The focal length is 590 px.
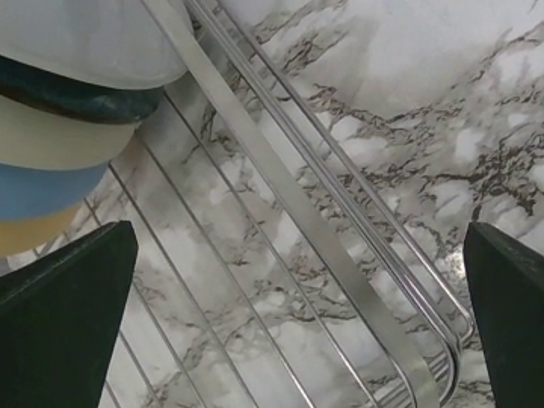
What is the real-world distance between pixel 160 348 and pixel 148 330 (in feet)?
0.047

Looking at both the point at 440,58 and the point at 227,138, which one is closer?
the point at 440,58

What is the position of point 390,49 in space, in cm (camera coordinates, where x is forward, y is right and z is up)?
(26.5, 5.5, 7.1)

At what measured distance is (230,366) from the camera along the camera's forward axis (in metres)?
0.334

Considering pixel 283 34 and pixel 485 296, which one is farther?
pixel 283 34

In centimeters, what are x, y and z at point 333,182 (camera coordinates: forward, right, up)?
(28.6, 3.0, 1.1)

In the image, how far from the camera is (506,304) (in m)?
0.117

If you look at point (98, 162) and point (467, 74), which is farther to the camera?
point (98, 162)

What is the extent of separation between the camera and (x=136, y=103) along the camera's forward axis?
0.251 meters

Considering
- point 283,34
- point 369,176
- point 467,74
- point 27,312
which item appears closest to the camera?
point 27,312

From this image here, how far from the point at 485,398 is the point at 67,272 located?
0.197 m

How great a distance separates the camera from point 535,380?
10.2cm

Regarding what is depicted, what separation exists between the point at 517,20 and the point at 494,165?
6.0 centimetres

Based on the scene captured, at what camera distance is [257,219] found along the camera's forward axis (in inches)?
12.54

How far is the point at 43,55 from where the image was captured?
194 mm

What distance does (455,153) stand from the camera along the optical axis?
24.9 centimetres

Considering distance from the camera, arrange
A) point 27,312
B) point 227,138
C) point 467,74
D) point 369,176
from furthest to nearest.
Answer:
point 227,138
point 369,176
point 467,74
point 27,312

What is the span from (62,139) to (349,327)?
6.10 inches

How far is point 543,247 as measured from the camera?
23.0 centimetres

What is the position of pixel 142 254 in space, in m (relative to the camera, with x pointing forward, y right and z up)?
(0.376, -0.079, -0.031)

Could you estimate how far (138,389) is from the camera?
0.386 meters

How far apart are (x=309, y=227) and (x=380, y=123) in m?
0.117

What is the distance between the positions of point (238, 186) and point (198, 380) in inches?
4.57
